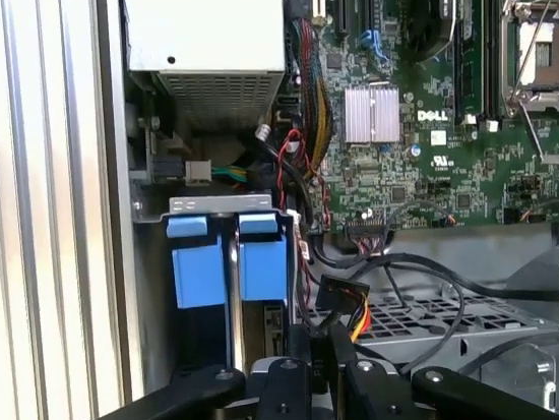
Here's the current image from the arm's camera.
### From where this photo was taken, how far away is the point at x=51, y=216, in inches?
~12.6 in

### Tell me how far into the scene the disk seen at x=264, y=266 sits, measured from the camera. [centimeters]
~18.0 cm

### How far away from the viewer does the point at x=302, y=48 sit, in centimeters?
~24.6 cm

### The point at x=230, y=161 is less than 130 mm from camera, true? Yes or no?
no

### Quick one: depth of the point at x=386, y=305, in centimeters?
~32.7 cm

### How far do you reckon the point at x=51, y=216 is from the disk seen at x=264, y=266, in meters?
~0.225 m

